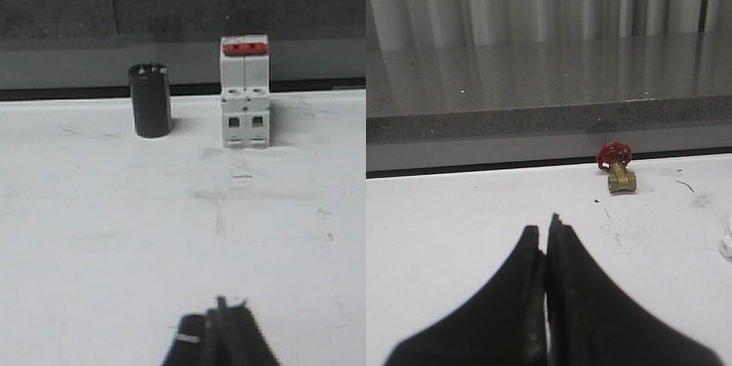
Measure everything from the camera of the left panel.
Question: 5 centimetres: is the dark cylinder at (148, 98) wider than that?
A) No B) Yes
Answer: A)

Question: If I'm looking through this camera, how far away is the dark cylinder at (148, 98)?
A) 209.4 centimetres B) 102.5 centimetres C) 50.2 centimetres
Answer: C)

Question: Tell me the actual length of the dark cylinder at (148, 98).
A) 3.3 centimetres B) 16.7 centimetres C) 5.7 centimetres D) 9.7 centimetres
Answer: C)

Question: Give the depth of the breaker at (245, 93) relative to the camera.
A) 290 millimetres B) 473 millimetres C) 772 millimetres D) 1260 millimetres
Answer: B)

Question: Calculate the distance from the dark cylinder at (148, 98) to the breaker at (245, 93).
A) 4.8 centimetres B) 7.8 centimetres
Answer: B)

